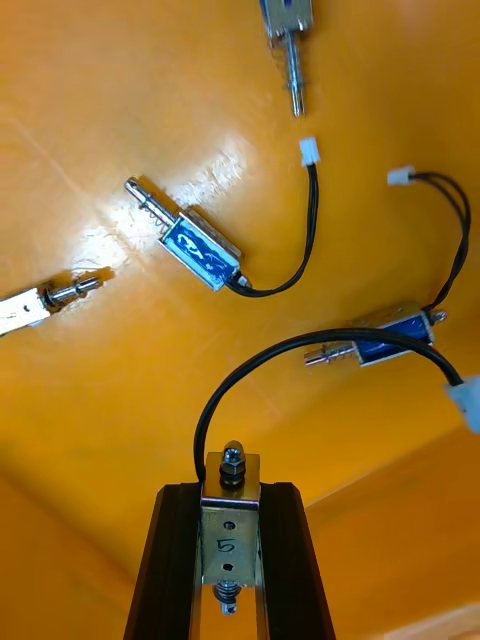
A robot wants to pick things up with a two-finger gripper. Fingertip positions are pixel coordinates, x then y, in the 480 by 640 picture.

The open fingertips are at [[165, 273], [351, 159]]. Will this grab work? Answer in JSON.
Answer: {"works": true}

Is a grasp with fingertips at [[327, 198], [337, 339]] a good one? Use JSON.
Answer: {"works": false, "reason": "misses"}

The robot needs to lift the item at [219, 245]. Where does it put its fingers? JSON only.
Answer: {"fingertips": [[122, 155], [285, 309]]}

